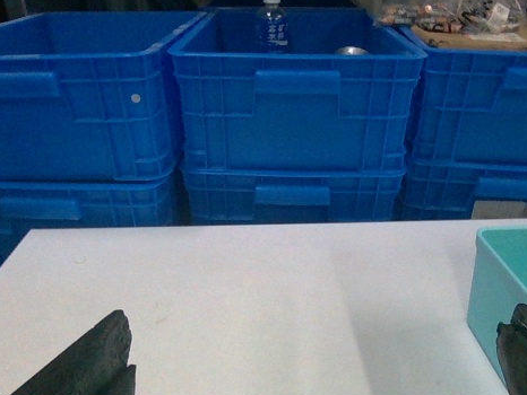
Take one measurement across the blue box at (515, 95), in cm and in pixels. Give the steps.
True span: about 15.9 cm
Edges: (509, 165), (519, 52)
Span in the image = sqrt((519 - 509)^2 + (165 - 52)^2) = 113 px
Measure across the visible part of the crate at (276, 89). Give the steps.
True span: about 29.0 cm
Edges: (180, 87), (411, 92)
Span in the image = sqrt((411 - 180)^2 + (92 - 87)^2) = 231 px
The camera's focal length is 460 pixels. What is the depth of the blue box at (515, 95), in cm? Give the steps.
Depth = focal length * true span / span in the image = 460 * 15.9 / 113 = 64.7 cm
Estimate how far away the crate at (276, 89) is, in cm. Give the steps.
Depth = focal length * true span / span in the image = 460 * 29.0 / 231 = 57.7 cm
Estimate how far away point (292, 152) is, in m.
0.614
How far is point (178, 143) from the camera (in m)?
0.628
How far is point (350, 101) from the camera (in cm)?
57.6
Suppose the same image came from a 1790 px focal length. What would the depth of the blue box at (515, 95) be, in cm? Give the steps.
Depth = focal length * true span / span in the image = 1790 * 15.9 / 113 = 251.9 cm
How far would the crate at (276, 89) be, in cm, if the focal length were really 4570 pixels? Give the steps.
Depth = focal length * true span / span in the image = 4570 * 29.0 / 231 = 573.7 cm
